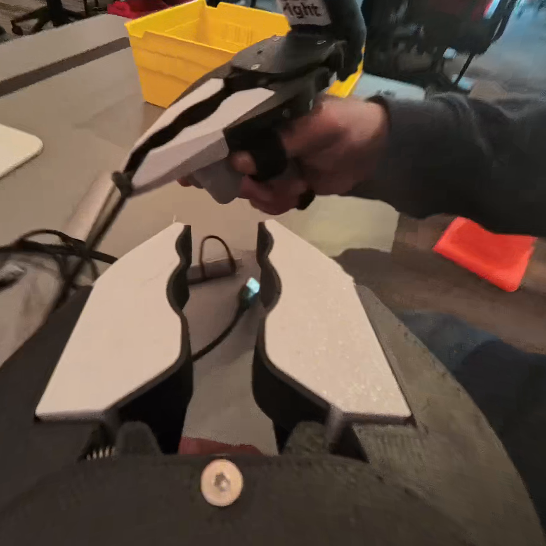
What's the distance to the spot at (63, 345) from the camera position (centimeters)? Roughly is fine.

About 7 centimeters

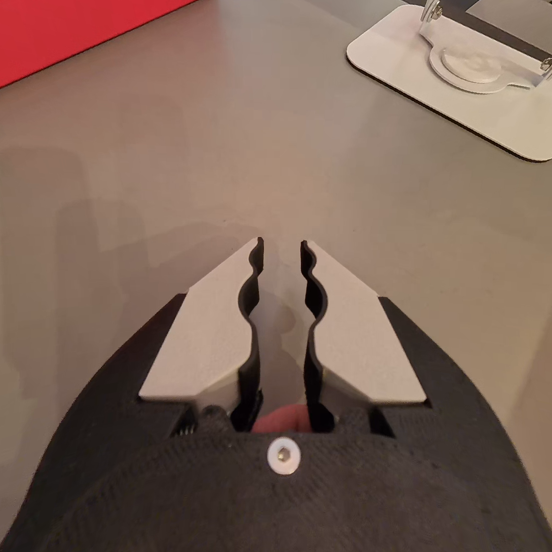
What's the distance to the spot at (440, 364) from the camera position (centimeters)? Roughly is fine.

About 7 centimeters

